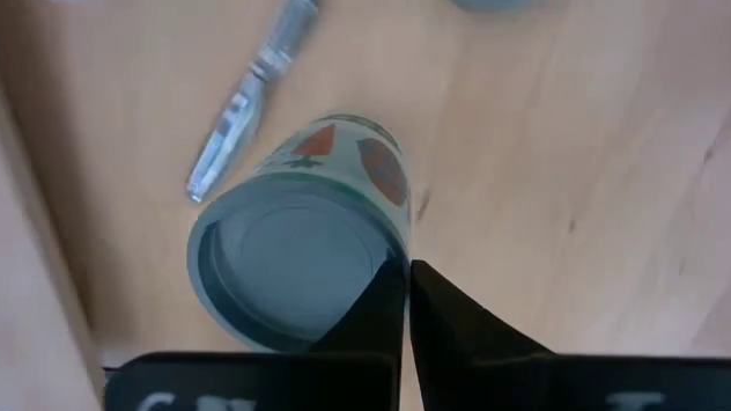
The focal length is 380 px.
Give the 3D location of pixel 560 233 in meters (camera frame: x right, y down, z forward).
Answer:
(0.118, 0.017, 0.224)

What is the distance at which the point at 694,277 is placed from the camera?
0.220 metres

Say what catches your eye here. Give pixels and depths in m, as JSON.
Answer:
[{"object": "tomato can", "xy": [289, 264], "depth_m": 0.119}]

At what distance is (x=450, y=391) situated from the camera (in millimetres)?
66

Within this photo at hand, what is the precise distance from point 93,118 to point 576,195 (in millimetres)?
310

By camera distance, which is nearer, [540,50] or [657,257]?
[540,50]

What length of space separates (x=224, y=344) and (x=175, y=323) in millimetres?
44

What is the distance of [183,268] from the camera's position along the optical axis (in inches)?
10.99

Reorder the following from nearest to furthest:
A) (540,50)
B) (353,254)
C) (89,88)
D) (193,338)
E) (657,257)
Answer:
1. (353,254)
2. (540,50)
3. (657,257)
4. (89,88)
5. (193,338)

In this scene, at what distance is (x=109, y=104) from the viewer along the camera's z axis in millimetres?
243

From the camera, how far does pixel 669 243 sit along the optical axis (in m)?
0.216

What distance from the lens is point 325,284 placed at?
119mm

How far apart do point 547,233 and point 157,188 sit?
0.847ft

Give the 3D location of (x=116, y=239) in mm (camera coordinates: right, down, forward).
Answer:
(-187, 25, 280)

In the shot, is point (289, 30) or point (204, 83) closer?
point (289, 30)

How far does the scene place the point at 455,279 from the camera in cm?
24.6

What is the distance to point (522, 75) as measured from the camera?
199 millimetres

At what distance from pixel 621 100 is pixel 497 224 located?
92 millimetres
